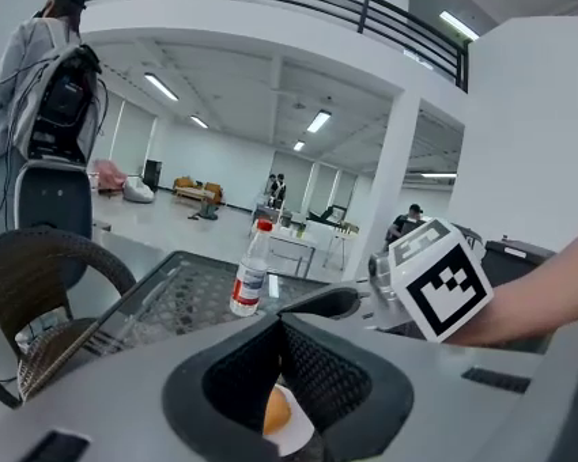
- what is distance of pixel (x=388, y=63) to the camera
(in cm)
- 164.0 cm
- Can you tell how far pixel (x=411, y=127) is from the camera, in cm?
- 184.4 cm
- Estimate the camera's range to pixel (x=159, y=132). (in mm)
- 4756 mm
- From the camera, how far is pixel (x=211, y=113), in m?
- 4.686 m
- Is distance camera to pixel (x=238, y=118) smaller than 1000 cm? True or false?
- true
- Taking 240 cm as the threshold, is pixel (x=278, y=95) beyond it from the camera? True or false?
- true
